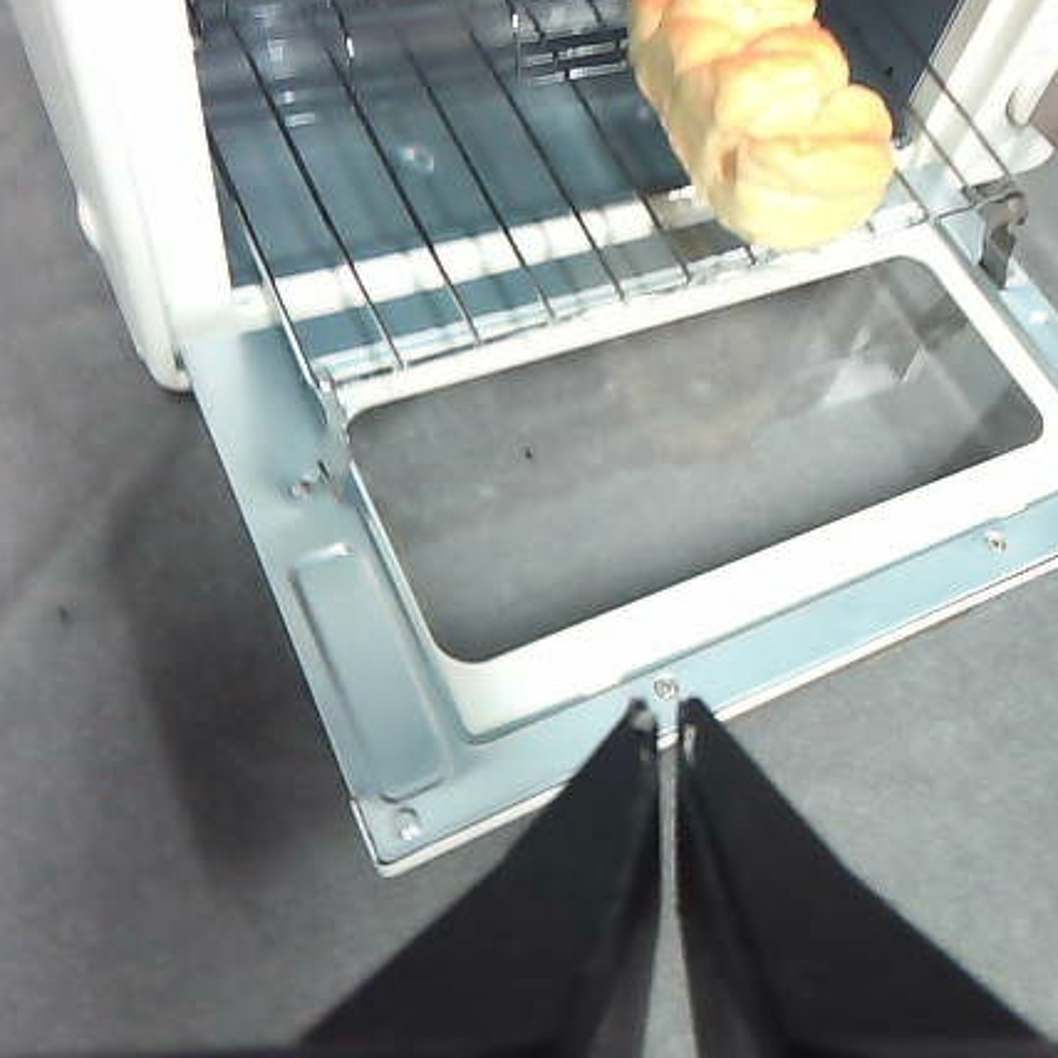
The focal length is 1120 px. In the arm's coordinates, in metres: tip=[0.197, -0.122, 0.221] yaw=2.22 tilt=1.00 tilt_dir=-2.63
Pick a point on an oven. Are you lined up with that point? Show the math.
Oven: at (571, 452)
Spot straight below the gripper: (523, 1018)
Offset right in the picture ≈ 0.003 m
Offset up in the picture ≈ 0.173 m
Picture right, in the arm's axes = (cos(yaw), sin(yaw)) = (cos(2.22), sin(2.22)) = (-0.605, 0.797)
Picture up, in the arm's axes = (-sin(yaw), cos(yaw)) = (-0.797, -0.605)
Move = offset right × picture right + offset up × picture up = 0.003 × (-0.605, 0.797) + 0.173 × (-0.797, -0.605) = (-0.140, -0.102) m
Goal = tip + move = (0.197, -0.122) + (-0.140, -0.102) = (0.057, -0.224) m
Distance to move = √((-0.140)² + (-0.102)²) = 0.173 m
Lined up (within 0.02 m)? 0.173 ≥ 0.02, so no
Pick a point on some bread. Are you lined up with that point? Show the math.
Bread: at (776, 135)
Spot straight below the gripper: (523, 1018)
Offset right in the picture ≈ 0.050 m
Offset up in the picture ≈ 0.220 m
Picture right, in the arm's axes = (cos(yaw), sin(yaw)) = (cos(2.22), sin(2.22)) = (-0.605, 0.797)
Picture up, in the arm's axes = (-sin(yaw), cos(yaw)) = (-0.797, -0.605)
Move = offset right × picture right + offset up × picture up = 0.050 × (-0.605, 0.797) + 0.220 × (-0.797, -0.605) = (-0.206, -0.093) m
Goal = tip + move = (0.197, -0.122) + (-0.206, -0.093) = (-0.009, -0.215) m
Distance to move = √((-0.206)² + (-0.093)²) = 0.226 m
Lined up (within 0.02 m)? 0.226 ≥ 0.02, so no
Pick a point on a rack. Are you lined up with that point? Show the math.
Rack: at (417, 115)
Spot straight below the gripper: (523, 1018)
Offset right in the picture ≈ -0.064 m
Offset up in the picture ≈ 0.303 m
Picture right, in the arm's axes = (cos(yaw), sin(yaw)) = (cos(2.22), sin(2.22)) = (-0.605, 0.797)
Picture up, in the arm's axes = (-sin(yaw), cos(yaw)) = (-0.797, -0.605)
Move = offset right × picture right + offset up × picture up = -0.064 × (-0.605, 0.797) + 0.303 × (-0.797, -0.605) = (-0.203, -0.234) m
Goal = tip + move = (0.197, -0.122) + (-0.203, -0.234) = (-0.006, -0.356) m
Distance to move = √((-0.203)² + (-0.234)²) = 0.310 m
Lined up (within 0.02 m)? 0.310 ≥ 0.02, so no
